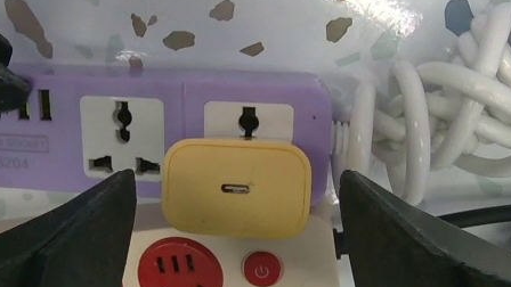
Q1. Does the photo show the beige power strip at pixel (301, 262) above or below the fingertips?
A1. Below

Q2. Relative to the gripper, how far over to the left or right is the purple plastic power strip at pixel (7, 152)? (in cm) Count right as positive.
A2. -9.4

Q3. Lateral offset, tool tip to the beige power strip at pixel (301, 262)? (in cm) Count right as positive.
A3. 2.6

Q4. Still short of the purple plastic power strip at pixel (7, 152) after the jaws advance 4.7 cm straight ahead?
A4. No

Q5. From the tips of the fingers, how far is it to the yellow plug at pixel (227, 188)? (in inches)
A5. 0.8

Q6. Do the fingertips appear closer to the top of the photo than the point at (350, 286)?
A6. Yes

